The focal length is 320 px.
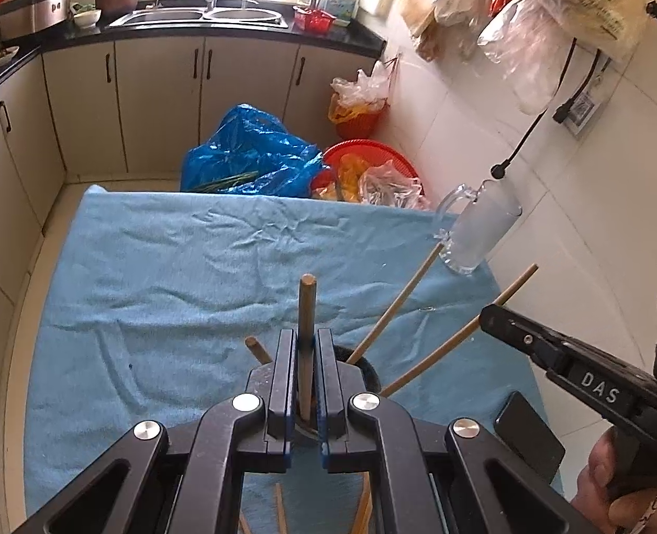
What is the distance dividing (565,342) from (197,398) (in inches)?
12.67

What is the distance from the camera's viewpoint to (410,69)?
37.53 inches

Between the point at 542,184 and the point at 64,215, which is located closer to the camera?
the point at 542,184

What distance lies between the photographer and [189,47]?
0.93m

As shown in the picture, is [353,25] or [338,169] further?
[353,25]

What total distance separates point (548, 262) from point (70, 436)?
81.1 cm

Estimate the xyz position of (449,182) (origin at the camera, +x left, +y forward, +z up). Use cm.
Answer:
(-34.5, 84.5, 23.4)

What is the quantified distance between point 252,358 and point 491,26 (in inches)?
27.78

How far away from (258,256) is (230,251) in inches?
1.59

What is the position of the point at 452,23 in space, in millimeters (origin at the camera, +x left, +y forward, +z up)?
(-336, 613, 624)

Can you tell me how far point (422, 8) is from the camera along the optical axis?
0.68m

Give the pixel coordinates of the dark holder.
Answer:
(369, 367)

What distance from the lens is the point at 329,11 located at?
123.7 centimetres

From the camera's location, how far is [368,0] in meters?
1.08

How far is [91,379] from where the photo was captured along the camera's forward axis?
26.3 centimetres

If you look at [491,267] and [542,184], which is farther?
[491,267]

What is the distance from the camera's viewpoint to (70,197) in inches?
46.62

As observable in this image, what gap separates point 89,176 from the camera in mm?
1255
